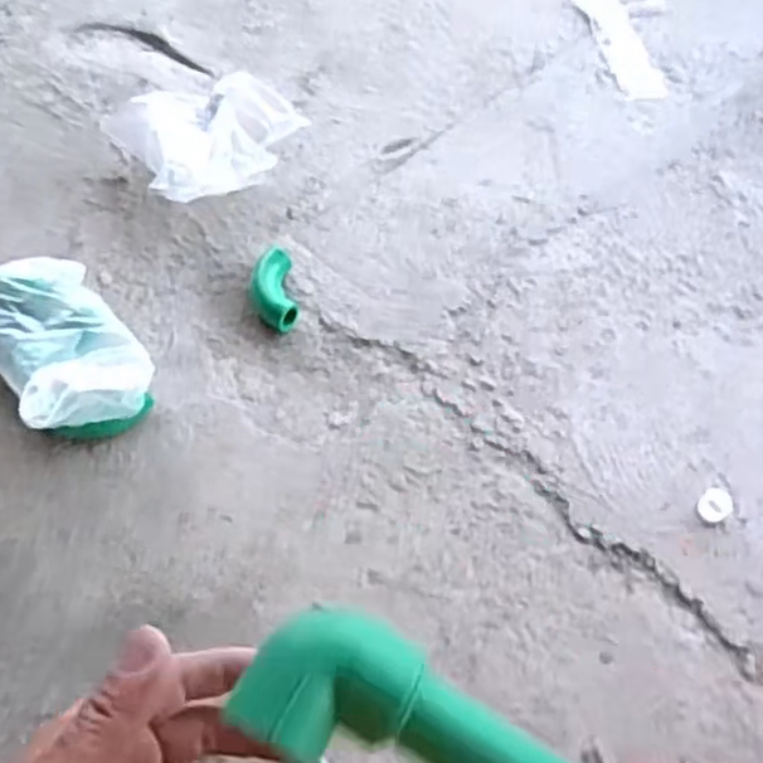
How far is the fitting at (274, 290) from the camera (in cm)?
91.7
